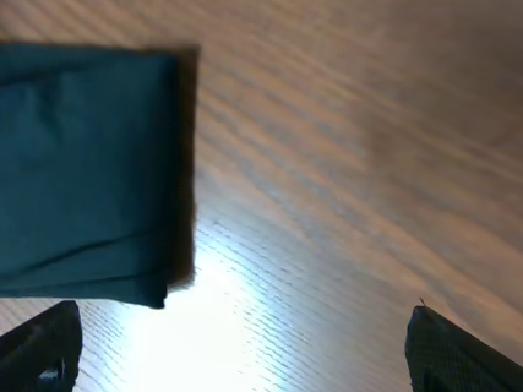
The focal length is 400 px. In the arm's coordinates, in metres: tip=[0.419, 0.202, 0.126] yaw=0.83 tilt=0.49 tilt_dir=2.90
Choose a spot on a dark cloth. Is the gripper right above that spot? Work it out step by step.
Dark cloth: pixel (18, 148)
Spot straight below the gripper: (304, 251)
Offset right in the picture ≈ -0.157 m
Offset up in the picture ≈ 0.057 m
Picture right, in the arm's axes = (cos(yaw), sin(yaw)) = (cos(0.83), sin(0.83)) = (0.675, 0.738)
Picture up, in the arm's axes = (-sin(yaw), cos(yaw)) = (-0.738, 0.675)
Move = offset right × picture right + offset up × picture up = -0.157 × (0.675, 0.738) + 0.057 × (-0.738, 0.675) = (-0.148, -0.077) m
Goal = tip + move = (0.419, 0.202) + (-0.148, -0.077) = (0.271, 0.125) m
Distance to move = √((-0.148)² + (-0.077)²) = 0.167 m
Lined up (within 0.02 m)? 0.167 ≥ 0.02, so no
